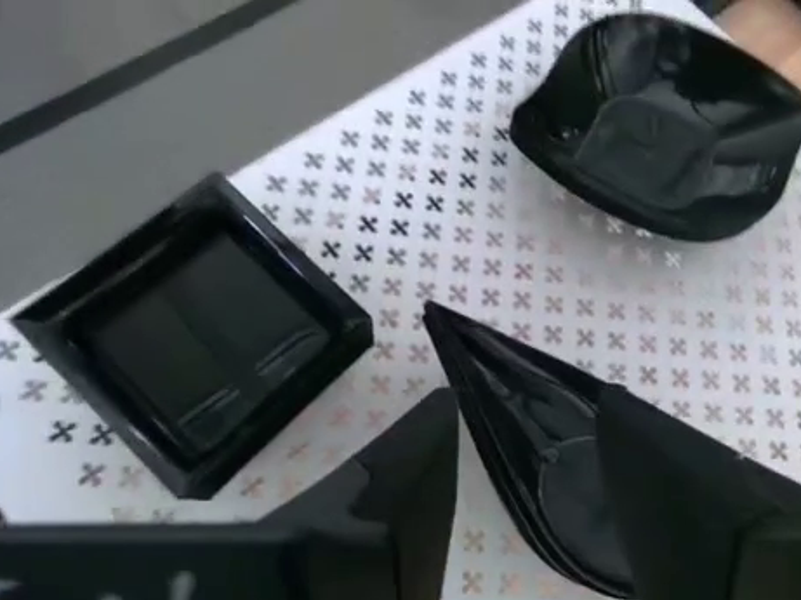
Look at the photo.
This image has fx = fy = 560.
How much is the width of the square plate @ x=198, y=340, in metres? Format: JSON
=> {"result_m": 0.062}
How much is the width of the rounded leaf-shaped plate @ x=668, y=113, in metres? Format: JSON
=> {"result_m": 0.088}
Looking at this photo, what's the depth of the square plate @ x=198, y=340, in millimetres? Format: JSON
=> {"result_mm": 151}
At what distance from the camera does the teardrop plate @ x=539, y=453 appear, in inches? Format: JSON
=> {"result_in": 5.6}
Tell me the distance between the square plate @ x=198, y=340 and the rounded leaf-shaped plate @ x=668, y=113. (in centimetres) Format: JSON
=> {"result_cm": 16.9}
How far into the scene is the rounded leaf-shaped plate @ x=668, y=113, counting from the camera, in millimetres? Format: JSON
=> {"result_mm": 198}
